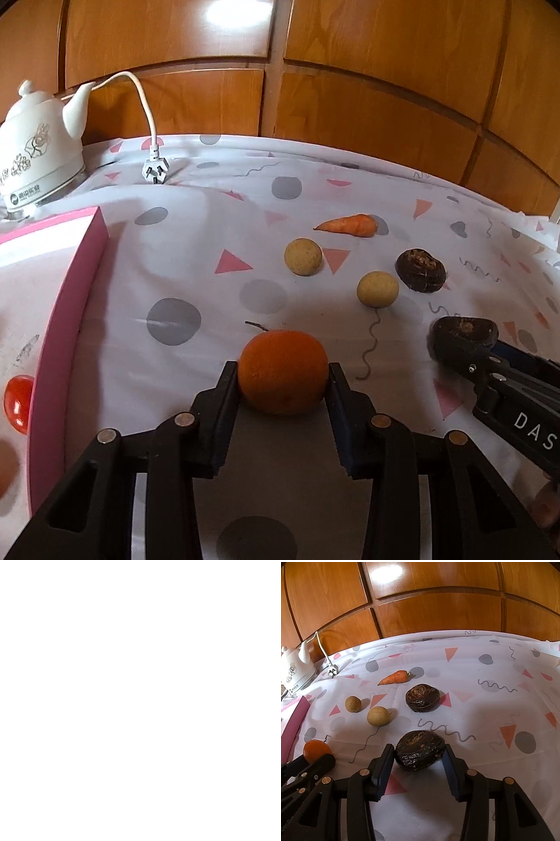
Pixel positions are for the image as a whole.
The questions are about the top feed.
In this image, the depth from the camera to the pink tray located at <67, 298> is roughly 0.109 metres.
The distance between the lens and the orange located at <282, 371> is 0.096 metres.
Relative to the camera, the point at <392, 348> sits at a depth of 0.147 metres.
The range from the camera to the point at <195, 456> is 0.061 metres.
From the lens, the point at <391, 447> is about 0.060 metres away.
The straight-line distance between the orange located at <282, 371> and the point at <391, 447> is 0.049 metres.
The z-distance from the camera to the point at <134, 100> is 0.303 metres.
